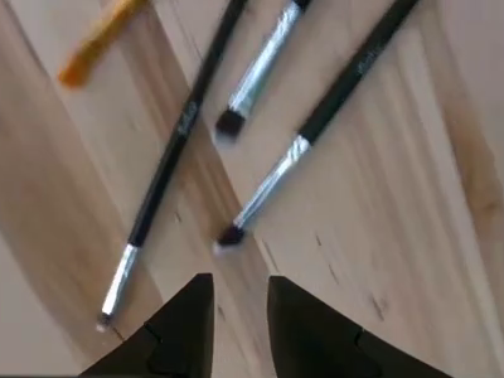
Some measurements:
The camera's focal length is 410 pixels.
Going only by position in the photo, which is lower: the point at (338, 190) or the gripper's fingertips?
The gripper's fingertips.

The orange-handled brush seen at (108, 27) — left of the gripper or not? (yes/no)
Yes.

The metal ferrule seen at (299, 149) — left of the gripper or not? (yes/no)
No.

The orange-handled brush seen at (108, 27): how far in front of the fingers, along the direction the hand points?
62 mm.

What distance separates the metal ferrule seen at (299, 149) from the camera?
157 mm.

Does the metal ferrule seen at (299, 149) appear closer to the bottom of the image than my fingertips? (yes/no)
No.

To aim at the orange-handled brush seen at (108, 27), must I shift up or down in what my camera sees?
Up.

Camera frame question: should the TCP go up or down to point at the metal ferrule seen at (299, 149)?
Up.

